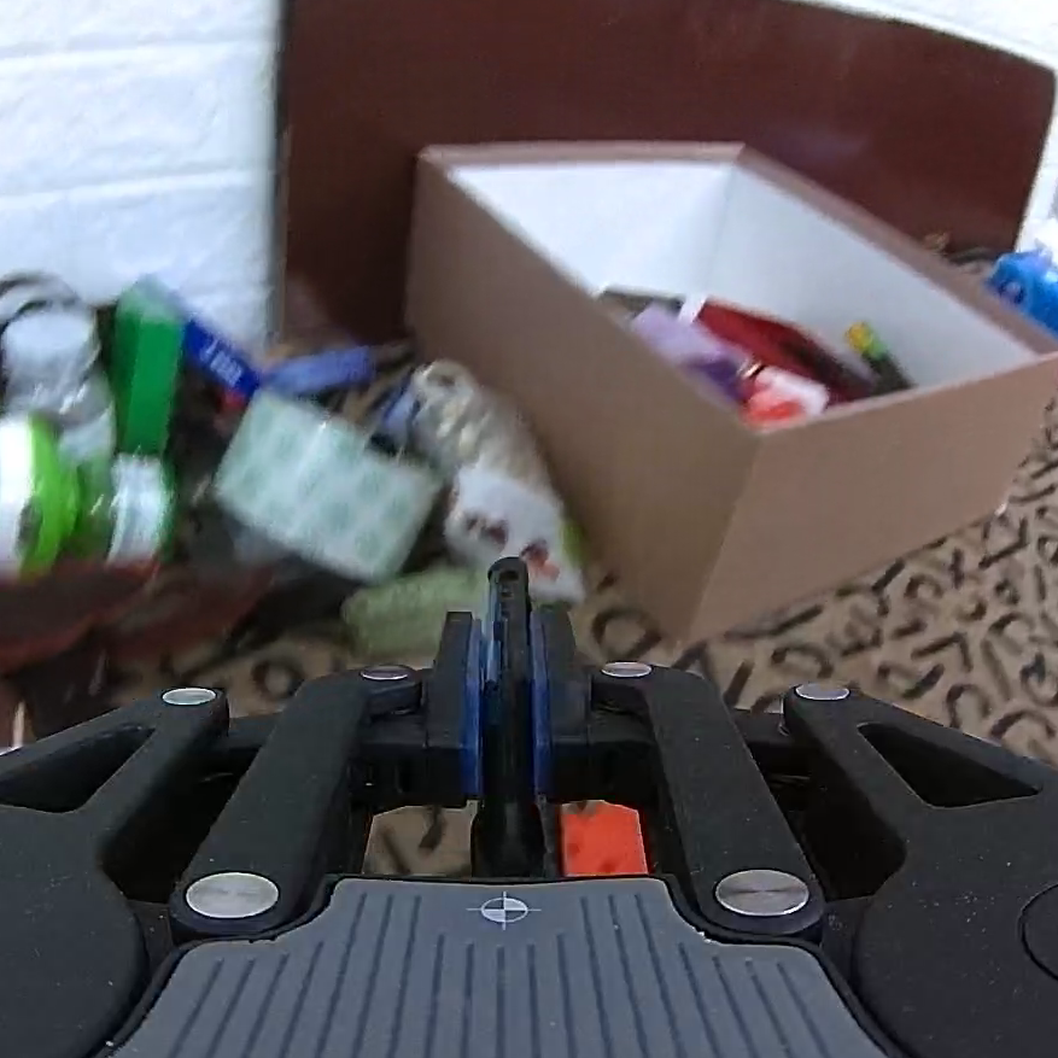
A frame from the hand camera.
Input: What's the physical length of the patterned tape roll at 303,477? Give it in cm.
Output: 8.2 cm
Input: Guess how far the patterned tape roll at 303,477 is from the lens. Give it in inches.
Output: 13.3 in
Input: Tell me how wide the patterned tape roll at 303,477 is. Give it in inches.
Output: 2.0 in
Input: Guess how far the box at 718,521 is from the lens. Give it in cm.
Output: 33.6 cm
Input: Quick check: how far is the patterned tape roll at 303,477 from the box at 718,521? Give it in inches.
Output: 6.2 in
